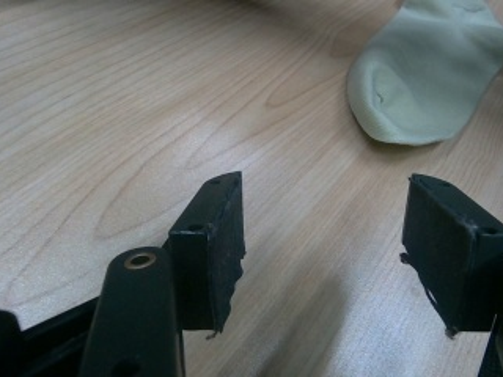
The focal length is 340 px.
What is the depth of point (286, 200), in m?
0.134
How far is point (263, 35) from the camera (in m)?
0.187
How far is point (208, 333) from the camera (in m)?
0.103
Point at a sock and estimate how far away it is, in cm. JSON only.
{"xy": [426, 66], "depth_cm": 20.1}
